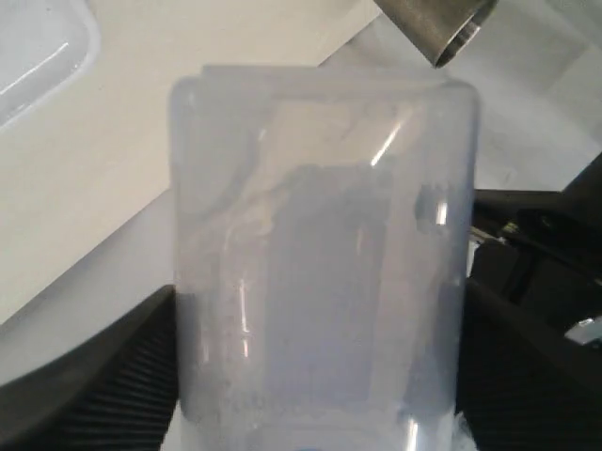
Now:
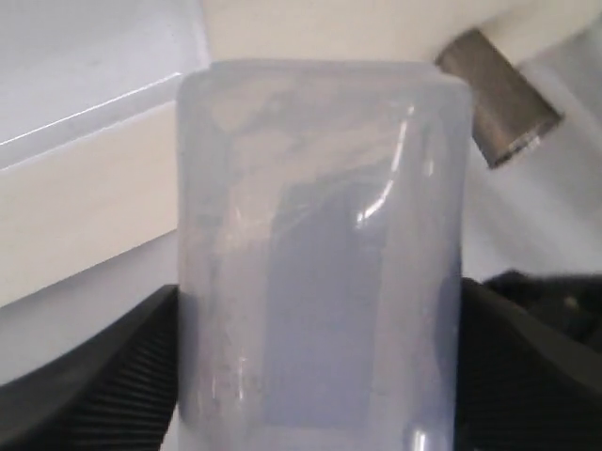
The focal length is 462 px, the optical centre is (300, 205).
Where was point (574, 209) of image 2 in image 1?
[535, 90]
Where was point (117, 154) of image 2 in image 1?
[47, 149]
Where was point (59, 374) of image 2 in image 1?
on the gripper
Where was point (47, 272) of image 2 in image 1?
[28, 283]
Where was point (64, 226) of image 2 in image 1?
[25, 235]
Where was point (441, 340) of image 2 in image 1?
moved
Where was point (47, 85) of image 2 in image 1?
out of view
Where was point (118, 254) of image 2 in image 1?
[96, 248]
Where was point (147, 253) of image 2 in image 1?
[124, 240]
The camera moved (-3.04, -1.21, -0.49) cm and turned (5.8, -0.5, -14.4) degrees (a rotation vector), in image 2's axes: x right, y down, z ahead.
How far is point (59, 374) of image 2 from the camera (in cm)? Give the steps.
Match in image 1: it moves with the camera, so can't triangulate
Depth by eye ≈ 7.3 cm
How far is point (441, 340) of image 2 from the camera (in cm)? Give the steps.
Match in image 1: it moved, so can't triangulate
Depth by eye ≈ 10.5 cm
